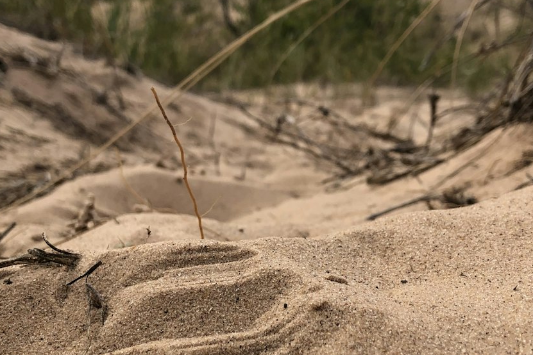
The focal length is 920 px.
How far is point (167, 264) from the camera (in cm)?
34.9
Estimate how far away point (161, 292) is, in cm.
33.3
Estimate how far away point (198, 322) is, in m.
0.322
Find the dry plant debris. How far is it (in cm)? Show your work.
Location: (183, 163)
Endpoints: (154, 88), (204, 236)
Apparent size = √((204 - 154)² + (236 - 88)²) = 156 px
Physical size ≈ 5.6 cm
Depth = focal length · physical size / apparent size = 920 · 5.6 / 156 = 33.0 cm
